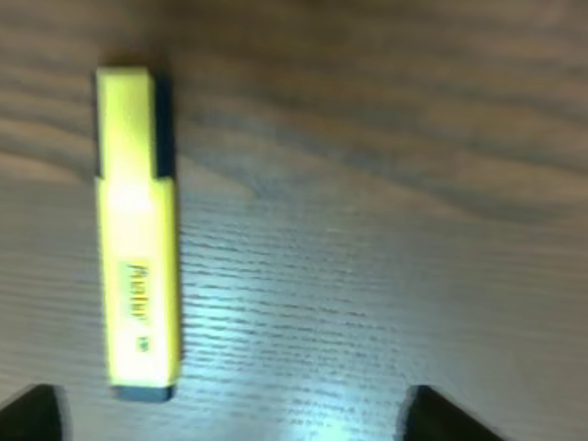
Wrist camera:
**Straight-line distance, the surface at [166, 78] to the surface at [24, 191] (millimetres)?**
Straight line: 67 millimetres.

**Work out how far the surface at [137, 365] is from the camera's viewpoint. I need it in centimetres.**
The camera is 17.8 centimetres from the surface at [137, 365].

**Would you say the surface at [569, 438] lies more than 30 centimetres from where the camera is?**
No.

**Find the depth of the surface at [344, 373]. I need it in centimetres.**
The camera is 20.0 centimetres from the surface at [344, 373].

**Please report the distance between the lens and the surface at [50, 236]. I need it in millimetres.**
Close to 182 millimetres.

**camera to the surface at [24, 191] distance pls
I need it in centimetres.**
17.7 centimetres from the camera.

